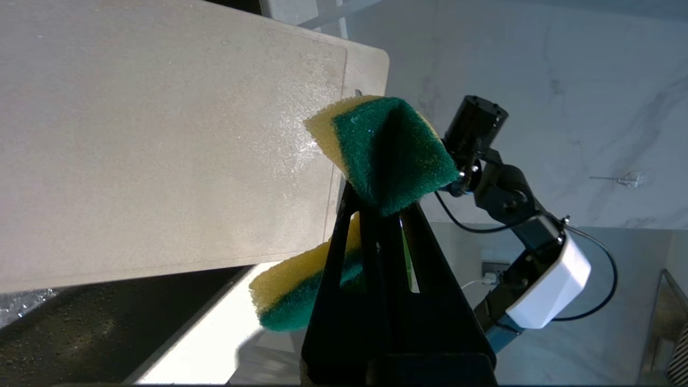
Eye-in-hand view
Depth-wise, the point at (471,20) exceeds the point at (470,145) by 15.7 centimetres.
